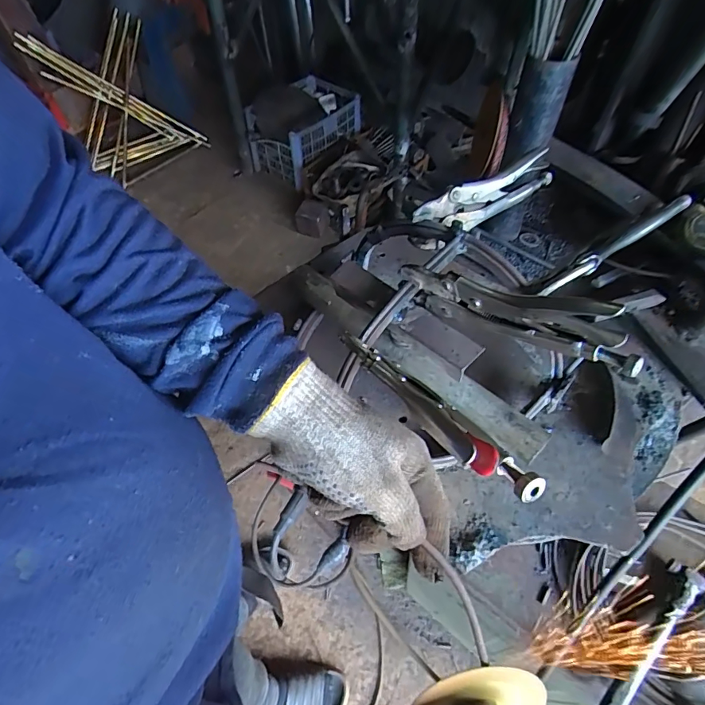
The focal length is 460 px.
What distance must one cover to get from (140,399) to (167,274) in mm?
77

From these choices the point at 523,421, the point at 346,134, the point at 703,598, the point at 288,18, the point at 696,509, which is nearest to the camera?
the point at 523,421

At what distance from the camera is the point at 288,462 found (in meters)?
0.28

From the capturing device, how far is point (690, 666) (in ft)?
1.87

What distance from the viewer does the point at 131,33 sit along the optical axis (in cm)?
201.1

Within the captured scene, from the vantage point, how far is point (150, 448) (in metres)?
0.25

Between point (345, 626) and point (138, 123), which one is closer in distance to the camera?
point (345, 626)

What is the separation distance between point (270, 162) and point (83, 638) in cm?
207.2

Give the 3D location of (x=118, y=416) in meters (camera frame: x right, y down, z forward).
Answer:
(-0.122, 0.034, 0.241)

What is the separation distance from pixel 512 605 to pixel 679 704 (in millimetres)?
201

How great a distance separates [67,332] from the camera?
0.24 meters

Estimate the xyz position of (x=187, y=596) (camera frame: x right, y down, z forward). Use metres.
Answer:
(-0.092, 0.135, 0.255)

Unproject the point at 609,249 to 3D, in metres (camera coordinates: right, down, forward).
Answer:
(0.229, -0.092, 0.412)

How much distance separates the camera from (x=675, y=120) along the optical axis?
0.61 meters

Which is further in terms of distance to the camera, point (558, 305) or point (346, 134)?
point (346, 134)

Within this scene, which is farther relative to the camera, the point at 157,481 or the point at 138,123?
the point at 138,123

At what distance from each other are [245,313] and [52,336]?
0.10 metres

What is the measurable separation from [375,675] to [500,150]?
105.5 centimetres

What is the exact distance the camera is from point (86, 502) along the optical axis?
19.6cm

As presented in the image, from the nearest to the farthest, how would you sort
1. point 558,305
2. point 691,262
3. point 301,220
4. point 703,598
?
point 558,305 < point 691,262 < point 703,598 < point 301,220

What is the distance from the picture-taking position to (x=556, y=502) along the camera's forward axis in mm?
379

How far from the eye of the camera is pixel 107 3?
6.965 feet

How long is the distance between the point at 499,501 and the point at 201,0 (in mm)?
2544
